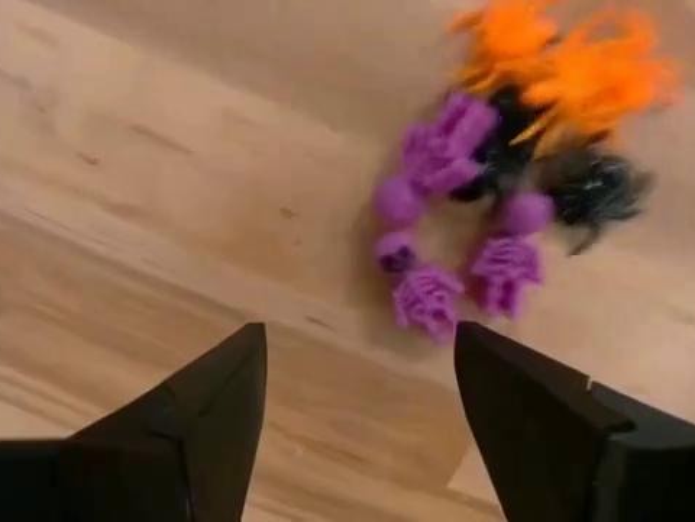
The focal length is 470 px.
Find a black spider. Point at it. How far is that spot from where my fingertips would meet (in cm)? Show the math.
Where the fingertips would meet: at (368, 339), depth: about 10.9 cm
Black spider: at (598, 189), depth: about 12.1 cm
Forward = object depth - fingertip depth = 12.1 - 10.9 = 1.2 cm
Right of the fingertips: about 6.1 cm
Down from the fingertips: about -3.7 cm
Distance = sqrt(forward^2 + right^2 + down^2) = sqrt(1.2^2 + 6.1^2 + (-3.7)^2) = 7.2 cm
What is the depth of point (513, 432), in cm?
7.8
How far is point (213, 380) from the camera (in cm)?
7.3
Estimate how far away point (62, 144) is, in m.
0.130
